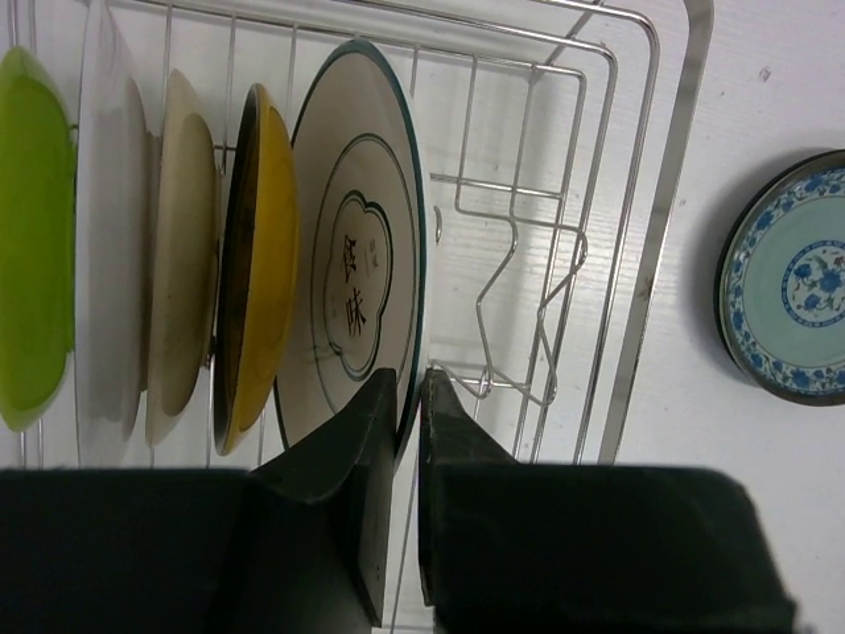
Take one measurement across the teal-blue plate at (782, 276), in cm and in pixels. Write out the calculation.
Physical size ≈ 13.3 cm
Opposite edges: (780, 175), (780, 396)
Size in pixels = 396 - 175 = 221 px
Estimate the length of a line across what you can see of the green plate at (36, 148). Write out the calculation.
Physical size ≈ 12.8 cm
Opposite edges: (37, 62), (37, 416)
Size in pixels = 416 - 62 = 354 px
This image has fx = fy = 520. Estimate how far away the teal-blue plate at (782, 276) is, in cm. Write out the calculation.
Depth = focal length · physical size / size in pixels = 520 · 13.3 / 221 = 31.3 cm
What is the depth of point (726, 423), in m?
0.335
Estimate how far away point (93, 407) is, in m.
0.137
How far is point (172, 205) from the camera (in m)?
0.152
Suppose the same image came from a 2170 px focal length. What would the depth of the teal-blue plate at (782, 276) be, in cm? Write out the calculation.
Depth = focal length · physical size / size in pixels = 2170 · 13.3 / 221 = 130.6 cm
